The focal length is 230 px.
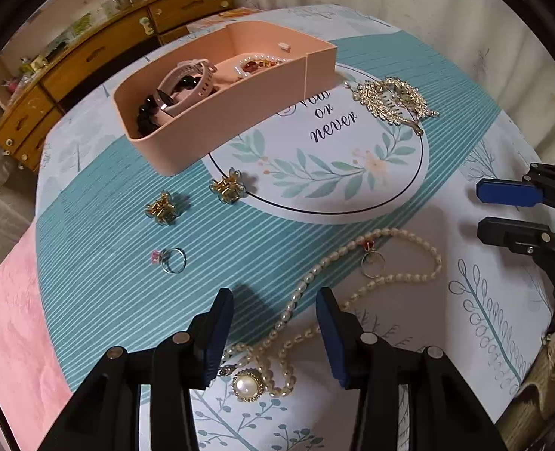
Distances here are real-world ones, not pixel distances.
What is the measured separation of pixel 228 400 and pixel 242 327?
49 mm

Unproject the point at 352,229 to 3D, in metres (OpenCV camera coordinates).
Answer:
(0.047, 0.002, 0.139)

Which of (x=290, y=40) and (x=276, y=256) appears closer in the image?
(x=276, y=256)

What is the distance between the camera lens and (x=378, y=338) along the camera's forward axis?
73mm

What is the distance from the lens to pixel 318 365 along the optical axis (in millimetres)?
111

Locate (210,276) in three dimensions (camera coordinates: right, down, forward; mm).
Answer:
(-40, 31, 132)

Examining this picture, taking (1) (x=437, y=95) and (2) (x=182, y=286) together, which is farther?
(1) (x=437, y=95)

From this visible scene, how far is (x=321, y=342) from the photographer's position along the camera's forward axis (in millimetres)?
116

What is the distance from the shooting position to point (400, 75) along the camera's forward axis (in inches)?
8.05

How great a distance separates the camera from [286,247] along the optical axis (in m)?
0.137

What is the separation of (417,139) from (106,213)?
0.273 metres

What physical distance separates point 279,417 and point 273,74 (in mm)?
224

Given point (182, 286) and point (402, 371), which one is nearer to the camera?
point (402, 371)

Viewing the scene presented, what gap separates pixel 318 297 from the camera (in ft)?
0.367

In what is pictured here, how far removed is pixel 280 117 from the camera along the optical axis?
176mm

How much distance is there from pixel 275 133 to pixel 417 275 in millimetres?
144

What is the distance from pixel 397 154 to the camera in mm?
159
